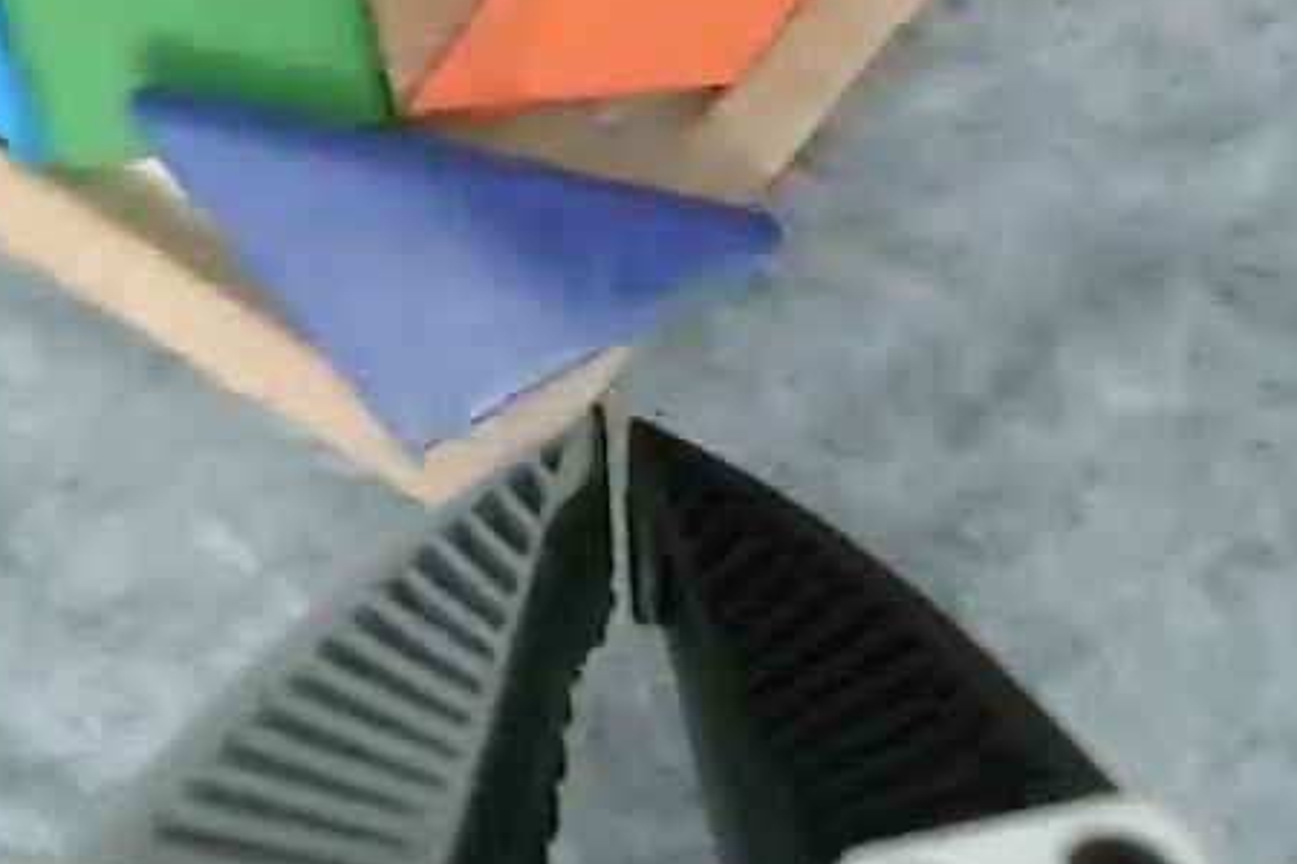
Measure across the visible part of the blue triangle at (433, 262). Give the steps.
Real size ≈ 3.2 cm
Endpoints: (392, 432), (462, 145)
Size in the image = √((462 − 392)² + (432 − 145)²) = 295 px
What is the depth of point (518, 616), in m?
0.098
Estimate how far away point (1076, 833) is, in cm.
7.4
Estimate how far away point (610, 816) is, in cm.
19.1
